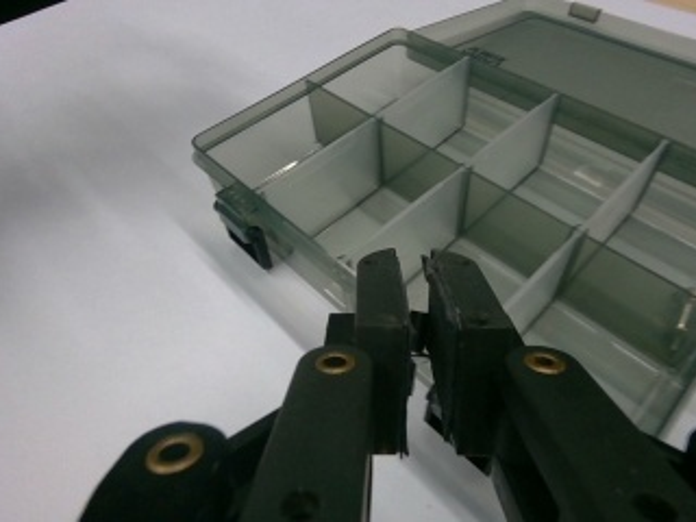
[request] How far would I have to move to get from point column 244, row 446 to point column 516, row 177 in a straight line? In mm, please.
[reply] 192mm
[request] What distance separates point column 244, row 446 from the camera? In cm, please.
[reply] 6.4cm
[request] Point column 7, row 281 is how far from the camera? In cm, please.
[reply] 22.0cm
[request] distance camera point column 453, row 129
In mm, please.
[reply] 250mm
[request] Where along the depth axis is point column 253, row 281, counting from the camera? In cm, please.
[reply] 20.7cm
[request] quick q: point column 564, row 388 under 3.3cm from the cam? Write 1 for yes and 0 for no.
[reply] 0
